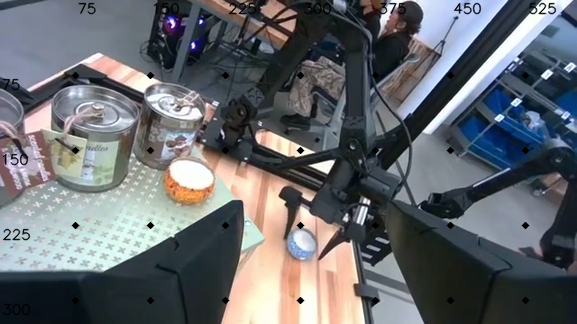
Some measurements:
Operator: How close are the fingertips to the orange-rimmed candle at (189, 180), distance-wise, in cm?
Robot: 29.6 cm.
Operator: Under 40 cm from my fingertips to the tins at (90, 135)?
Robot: Yep.
